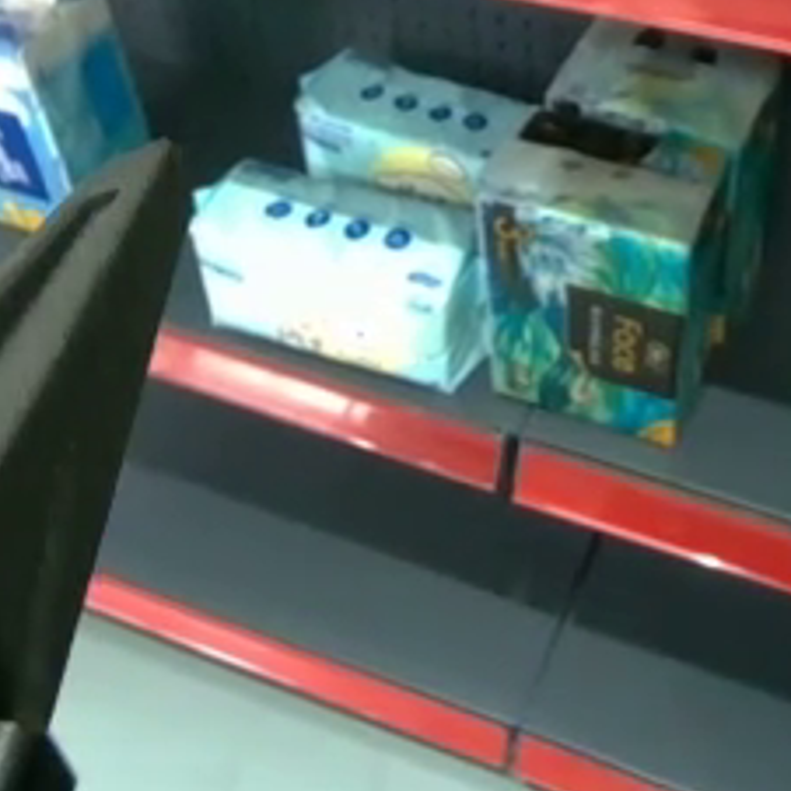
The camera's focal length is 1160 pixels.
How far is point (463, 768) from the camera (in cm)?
107.3
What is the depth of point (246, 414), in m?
1.194
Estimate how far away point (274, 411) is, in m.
0.810
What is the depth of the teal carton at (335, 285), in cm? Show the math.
True size: about 11.7 cm
Opposite edges: (318, 354), (361, 188)
Size in the image = sqrt((361 - 318)^2 + (354 - 188)^2) = 171 px
Distance = focal length * true size / size in the image = 1160 * 11.7 / 171 = 79.4 cm
